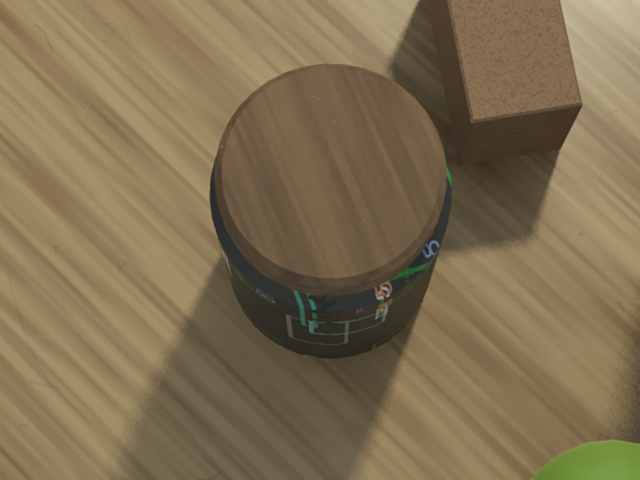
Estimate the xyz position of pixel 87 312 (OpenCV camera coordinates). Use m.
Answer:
(-0.075, 0.023, 0.499)

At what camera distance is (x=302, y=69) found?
1.333 feet

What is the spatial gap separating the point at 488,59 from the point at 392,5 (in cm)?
6.5

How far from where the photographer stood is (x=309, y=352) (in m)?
0.482

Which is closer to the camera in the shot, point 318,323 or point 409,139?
point 409,139

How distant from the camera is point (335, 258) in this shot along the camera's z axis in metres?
0.393

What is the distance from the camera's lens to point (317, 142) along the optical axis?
40.1 centimetres

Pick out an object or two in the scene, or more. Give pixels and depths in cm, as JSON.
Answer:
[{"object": "jar", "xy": [330, 208], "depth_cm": 39.6}]

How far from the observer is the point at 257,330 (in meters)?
0.497

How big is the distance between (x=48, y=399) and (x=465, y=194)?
0.493 ft

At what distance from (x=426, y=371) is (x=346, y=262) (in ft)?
0.363

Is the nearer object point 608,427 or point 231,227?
point 231,227

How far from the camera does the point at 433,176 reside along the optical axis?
39.8 cm

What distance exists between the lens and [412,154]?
1.311 ft

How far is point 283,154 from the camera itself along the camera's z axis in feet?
1.312

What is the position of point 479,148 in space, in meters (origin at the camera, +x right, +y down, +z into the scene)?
(0.051, -0.029, 0.493)

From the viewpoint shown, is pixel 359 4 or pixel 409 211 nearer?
pixel 409 211

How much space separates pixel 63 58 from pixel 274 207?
0.153 meters
